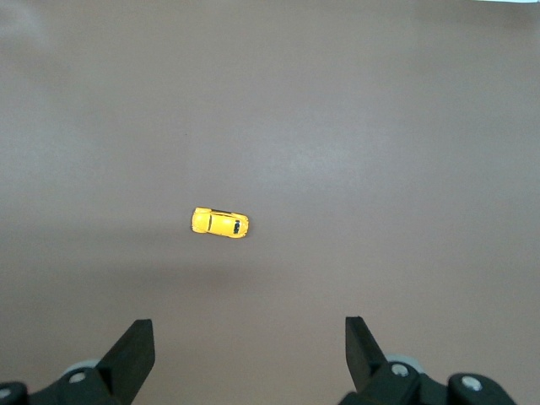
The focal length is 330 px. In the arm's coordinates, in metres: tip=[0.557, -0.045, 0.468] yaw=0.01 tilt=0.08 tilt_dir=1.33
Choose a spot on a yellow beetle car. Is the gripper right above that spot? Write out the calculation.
Yellow beetle car: at (207, 219)
Going straight down, the gripper lands at: (259, 225)
Error right in the picture ≈ -0.095 m
Error up in the picture ≈ 0.016 m
Picture right, in the arm's axes = (cos(yaw), sin(yaw)) = (cos(0.01), sin(0.01)) = (1.000, 0.010)
Picture up, in the arm's axes = (-sin(yaw), cos(yaw)) = (-0.010, 1.000)
Move = error right * picture right + error up * picture up = -0.095 * (1.000, 0.010) + 0.016 * (-0.010, 1.000) = (-0.095, 0.015) m
New position = tip + move = (0.557, -0.045) + (-0.095, 0.015) = (0.462, -0.030) m
Distance to move = sqrt((-0.095)^2 + 0.015^2) = 0.096 m
Lined up (within 0.02 m)? 0.096 >= 0.02, so no
